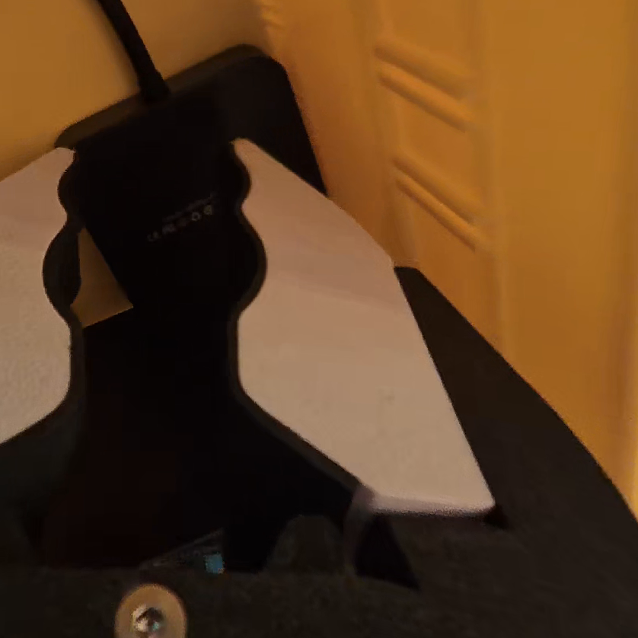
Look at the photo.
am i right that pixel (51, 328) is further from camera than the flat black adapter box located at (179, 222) Nope
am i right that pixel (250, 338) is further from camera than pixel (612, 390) Nope
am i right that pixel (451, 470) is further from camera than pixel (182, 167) Nope
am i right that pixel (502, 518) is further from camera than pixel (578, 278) Nope
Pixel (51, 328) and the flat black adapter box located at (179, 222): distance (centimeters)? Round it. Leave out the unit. 8
